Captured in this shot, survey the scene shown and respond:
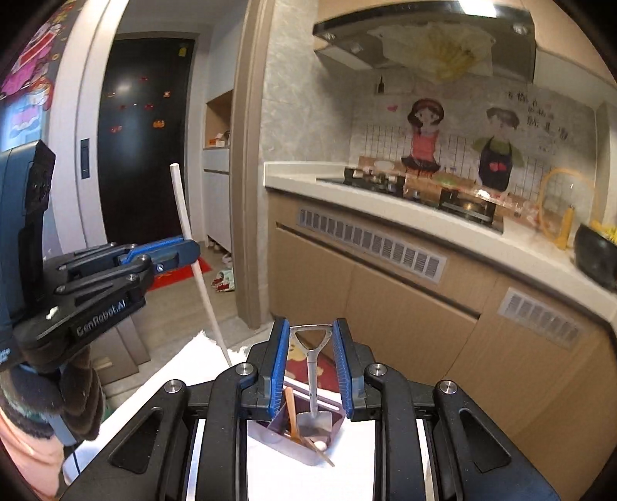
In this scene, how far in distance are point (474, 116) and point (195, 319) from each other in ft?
6.147

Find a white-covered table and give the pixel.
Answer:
[332,482]

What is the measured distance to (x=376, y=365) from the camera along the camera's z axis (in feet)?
0.260

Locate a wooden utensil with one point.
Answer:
[292, 414]

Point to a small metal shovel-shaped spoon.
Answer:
[314,385]

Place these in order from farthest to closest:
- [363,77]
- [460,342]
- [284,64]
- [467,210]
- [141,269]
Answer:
[363,77] → [284,64] → [467,210] → [460,342] → [141,269]

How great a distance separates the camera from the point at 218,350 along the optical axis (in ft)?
1.706

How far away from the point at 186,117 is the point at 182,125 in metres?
0.089

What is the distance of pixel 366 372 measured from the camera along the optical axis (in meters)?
0.077

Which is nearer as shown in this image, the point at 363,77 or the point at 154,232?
the point at 363,77

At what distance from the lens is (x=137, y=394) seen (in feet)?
1.157

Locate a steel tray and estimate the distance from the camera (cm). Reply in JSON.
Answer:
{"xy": [305, 453], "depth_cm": 26.4}

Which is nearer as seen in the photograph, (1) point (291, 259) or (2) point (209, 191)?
(1) point (291, 259)

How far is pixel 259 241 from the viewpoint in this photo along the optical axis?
1.112m

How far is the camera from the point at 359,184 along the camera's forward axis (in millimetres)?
925

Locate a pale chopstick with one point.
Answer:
[201,278]

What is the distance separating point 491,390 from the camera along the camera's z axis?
495mm

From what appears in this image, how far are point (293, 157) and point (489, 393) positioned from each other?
1.249m

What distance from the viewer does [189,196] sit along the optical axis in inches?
79.98

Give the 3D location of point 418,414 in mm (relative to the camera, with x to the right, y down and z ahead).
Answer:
(36, 51, 61)

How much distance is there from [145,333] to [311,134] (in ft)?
4.773

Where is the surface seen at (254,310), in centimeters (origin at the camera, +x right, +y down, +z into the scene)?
(-30.1, 27.0, 126.5)
